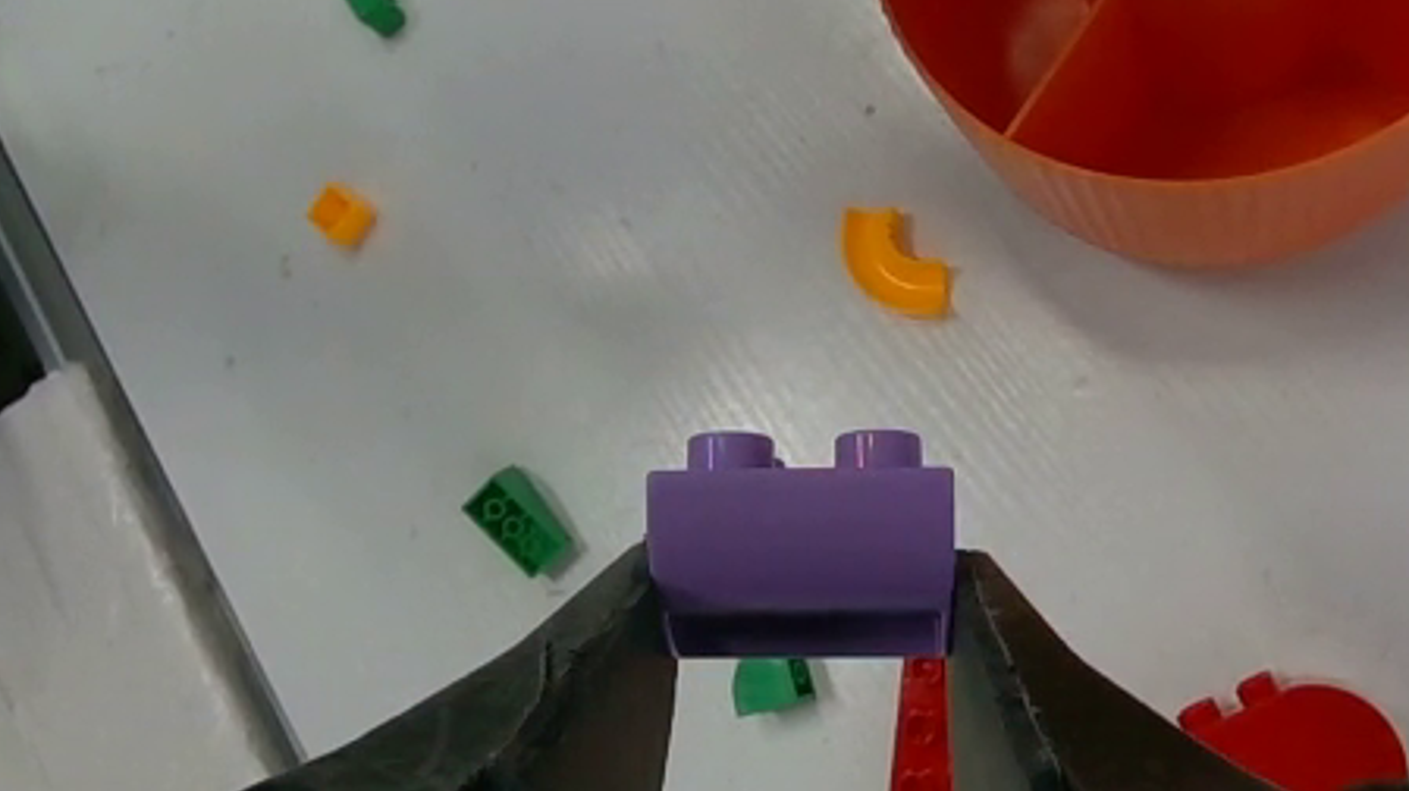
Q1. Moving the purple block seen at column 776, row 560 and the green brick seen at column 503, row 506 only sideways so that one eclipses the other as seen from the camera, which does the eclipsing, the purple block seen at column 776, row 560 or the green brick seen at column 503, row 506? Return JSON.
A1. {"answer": "the purple block"}

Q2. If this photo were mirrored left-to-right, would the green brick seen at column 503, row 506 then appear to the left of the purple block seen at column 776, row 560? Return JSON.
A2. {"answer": "no"}

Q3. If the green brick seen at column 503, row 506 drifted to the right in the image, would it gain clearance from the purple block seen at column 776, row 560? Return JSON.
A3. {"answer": "no"}

